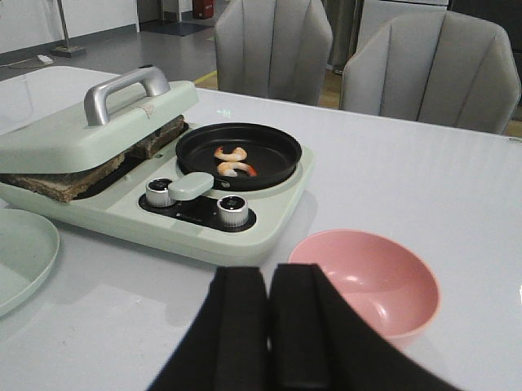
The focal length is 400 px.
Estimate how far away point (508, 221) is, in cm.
54.3
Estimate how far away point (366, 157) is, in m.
0.690
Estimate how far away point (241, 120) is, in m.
0.807
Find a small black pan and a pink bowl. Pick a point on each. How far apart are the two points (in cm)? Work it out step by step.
Small black pan: pixel (277, 159), depth ≈ 54.3 cm
Pink bowl: pixel (367, 282), depth ≈ 39.6 cm
Offset across the image ≈ 15.4 cm
Depth offset = 54.3 − 39.6 = 14.7 cm
Distance = √(offset across the image² + depth offset²) = √(15.4² + 14.7²) = 21.3 cm
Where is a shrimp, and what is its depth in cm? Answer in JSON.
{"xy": [227, 170], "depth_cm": 49.1}
